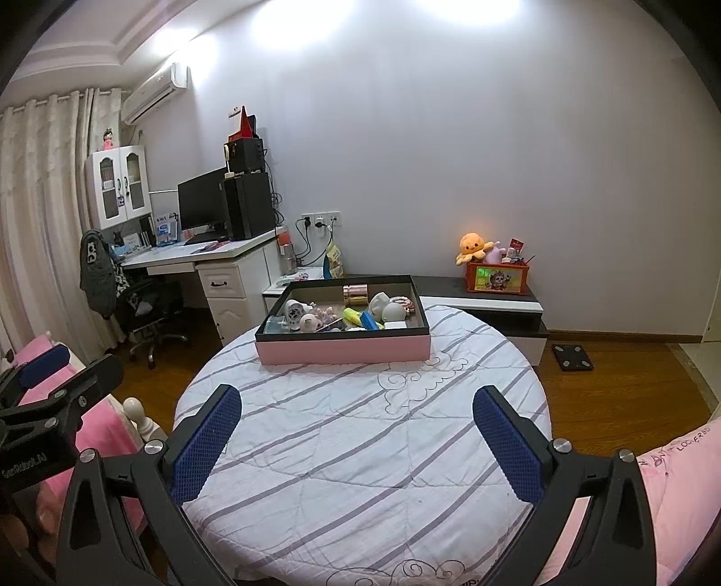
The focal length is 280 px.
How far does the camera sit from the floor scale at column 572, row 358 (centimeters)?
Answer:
129.5
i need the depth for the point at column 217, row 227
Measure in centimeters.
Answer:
171.4
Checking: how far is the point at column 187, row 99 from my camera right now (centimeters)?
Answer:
139.9
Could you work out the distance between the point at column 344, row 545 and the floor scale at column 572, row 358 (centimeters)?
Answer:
174.1
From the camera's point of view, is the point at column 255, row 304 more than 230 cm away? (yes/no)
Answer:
no
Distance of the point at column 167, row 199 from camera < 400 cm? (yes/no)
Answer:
yes
